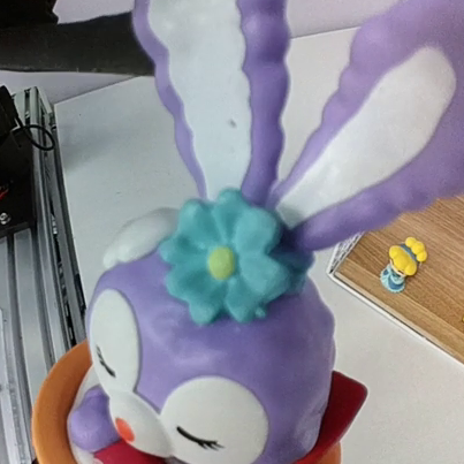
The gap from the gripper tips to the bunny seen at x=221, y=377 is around 0.050 meters.
